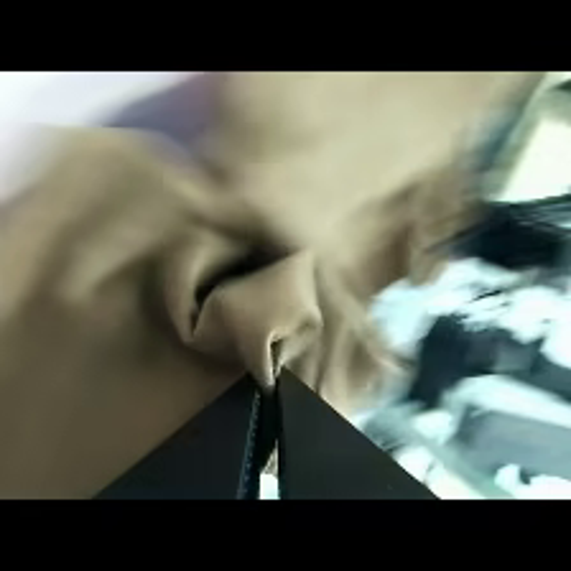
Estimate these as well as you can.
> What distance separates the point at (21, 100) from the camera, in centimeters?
16.2
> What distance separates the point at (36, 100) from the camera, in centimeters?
16.7
